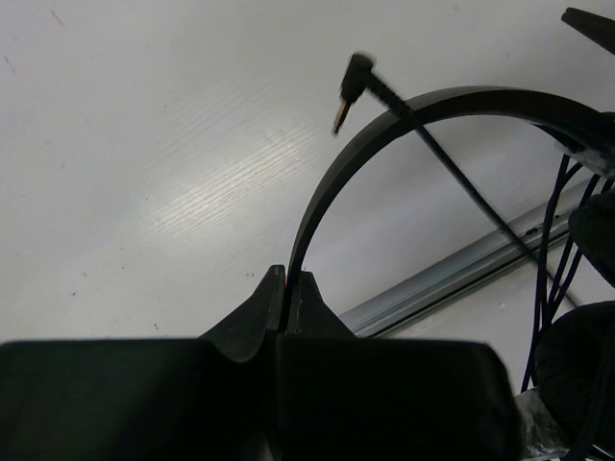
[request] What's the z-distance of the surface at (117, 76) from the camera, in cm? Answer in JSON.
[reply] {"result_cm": 34.5}
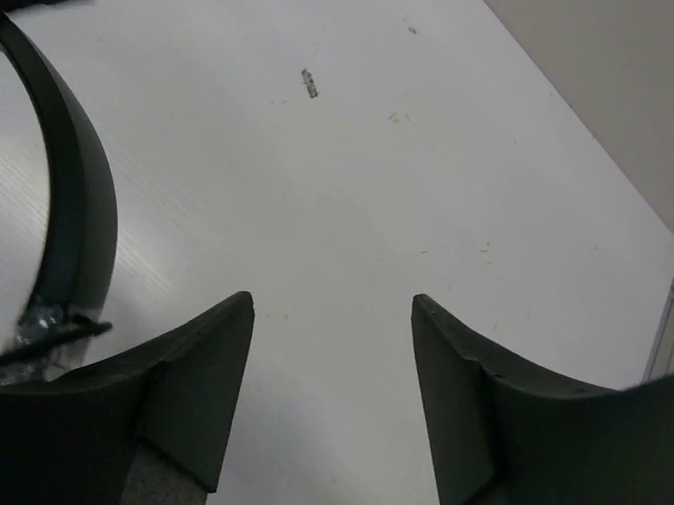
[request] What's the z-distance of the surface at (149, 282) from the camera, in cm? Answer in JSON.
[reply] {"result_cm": 31.3}
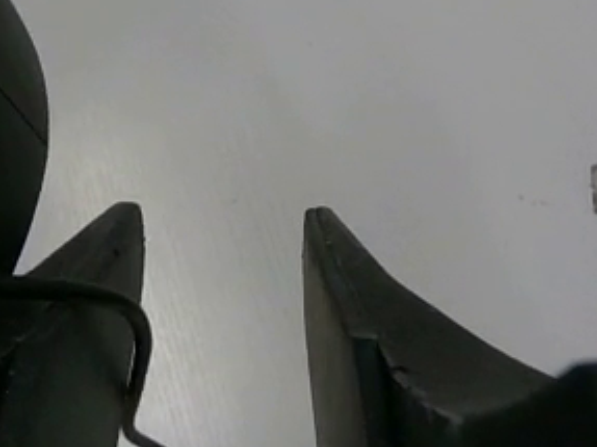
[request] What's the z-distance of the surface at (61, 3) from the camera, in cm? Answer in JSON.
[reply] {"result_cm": 44.8}
